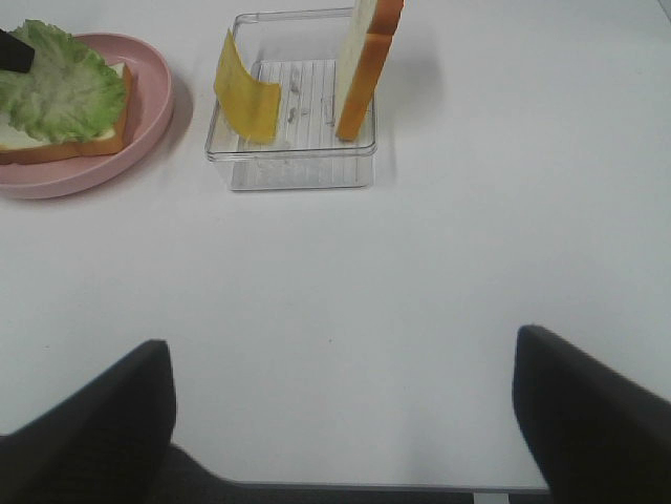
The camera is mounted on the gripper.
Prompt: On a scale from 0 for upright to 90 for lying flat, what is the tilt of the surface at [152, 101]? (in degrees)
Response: 69 deg

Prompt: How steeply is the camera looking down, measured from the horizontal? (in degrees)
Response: 56 deg

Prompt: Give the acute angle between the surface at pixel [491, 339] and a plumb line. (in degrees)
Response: 90 deg

